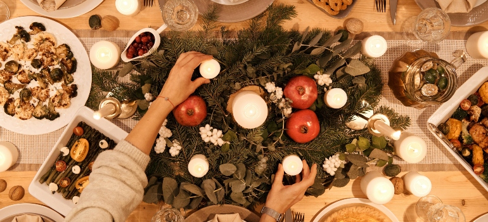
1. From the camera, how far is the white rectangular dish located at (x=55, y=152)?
~100.9 cm
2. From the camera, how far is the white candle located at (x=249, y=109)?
~82.1 cm
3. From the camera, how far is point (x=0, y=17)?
~103.1 cm
